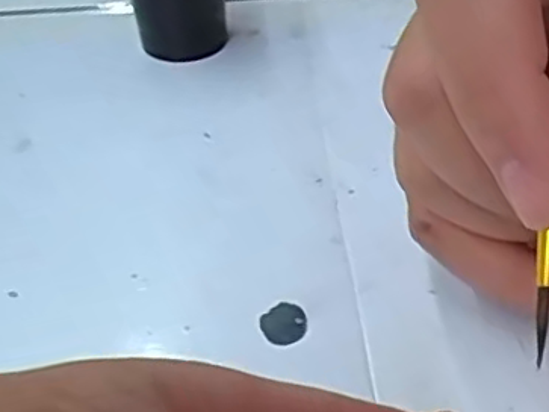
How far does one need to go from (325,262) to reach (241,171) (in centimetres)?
4.2

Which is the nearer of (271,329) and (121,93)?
(271,329)

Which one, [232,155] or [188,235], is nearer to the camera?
[188,235]

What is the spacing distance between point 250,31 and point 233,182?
0.261 feet

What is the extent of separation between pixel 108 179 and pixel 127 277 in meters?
0.037

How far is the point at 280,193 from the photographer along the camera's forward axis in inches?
8.68

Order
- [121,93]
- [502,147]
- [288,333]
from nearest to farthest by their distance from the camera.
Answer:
[502,147] → [288,333] → [121,93]

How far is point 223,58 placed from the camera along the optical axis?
0.275 m

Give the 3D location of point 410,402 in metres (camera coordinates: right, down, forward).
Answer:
(0.027, 0.039, 0.170)

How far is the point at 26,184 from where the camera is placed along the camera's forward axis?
0.757 feet

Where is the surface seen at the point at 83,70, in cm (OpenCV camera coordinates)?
(-5.7, -4.1, 26.5)

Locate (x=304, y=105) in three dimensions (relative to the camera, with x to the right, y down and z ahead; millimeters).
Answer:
(9, -30, 251)

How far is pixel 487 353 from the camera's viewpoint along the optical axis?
6.94 inches

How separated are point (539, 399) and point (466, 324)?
0.076 feet

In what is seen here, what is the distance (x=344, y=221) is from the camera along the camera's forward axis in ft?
0.692

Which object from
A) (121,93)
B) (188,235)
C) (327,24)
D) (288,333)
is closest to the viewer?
(288,333)

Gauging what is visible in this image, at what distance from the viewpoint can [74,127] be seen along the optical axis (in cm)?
24.7

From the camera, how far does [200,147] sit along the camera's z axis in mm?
238

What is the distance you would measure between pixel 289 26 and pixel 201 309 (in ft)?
0.420

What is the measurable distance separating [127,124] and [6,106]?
37 mm

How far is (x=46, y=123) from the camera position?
0.817ft

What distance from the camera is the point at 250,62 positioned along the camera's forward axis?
0.273 m
